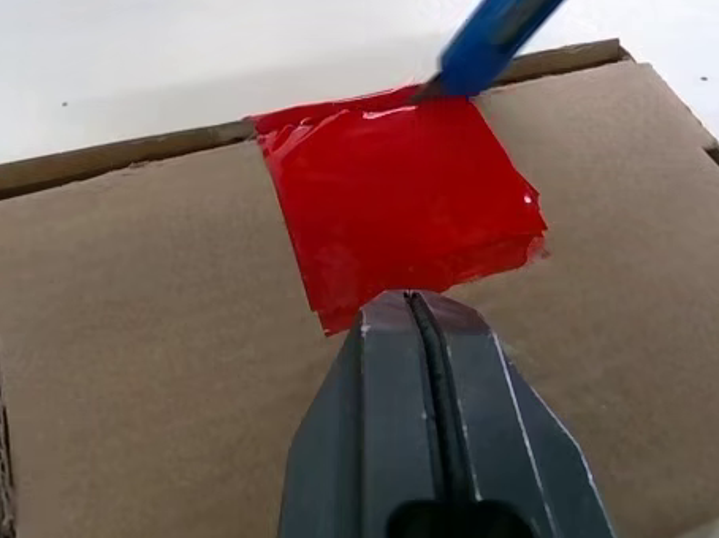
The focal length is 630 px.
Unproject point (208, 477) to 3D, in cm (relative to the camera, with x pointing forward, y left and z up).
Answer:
(9.2, 2.2, -3.1)

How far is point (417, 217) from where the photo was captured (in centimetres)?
12.0

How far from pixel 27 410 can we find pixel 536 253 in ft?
0.298

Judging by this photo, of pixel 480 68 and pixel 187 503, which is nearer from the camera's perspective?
pixel 187 503

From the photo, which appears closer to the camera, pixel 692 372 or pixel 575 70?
pixel 692 372

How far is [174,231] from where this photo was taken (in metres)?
0.114

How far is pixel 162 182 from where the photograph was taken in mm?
121

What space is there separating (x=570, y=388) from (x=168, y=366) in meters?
0.067

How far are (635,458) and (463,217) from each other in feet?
0.170

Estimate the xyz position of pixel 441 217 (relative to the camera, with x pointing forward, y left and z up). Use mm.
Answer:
(120, -16, 10)

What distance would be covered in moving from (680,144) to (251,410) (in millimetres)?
107

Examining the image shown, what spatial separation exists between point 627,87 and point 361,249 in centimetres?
7.9

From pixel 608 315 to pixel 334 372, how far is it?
0.062 meters

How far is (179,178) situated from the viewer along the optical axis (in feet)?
0.398

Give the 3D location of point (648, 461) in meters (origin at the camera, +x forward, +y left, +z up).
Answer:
(0.099, -0.046, -0.031)

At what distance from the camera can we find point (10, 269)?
10.9cm

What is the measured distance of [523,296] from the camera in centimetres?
11.2

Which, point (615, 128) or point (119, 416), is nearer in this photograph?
point (119, 416)

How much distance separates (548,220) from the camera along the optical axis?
12.2 cm

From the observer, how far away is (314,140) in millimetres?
129

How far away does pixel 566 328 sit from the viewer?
11.0 centimetres
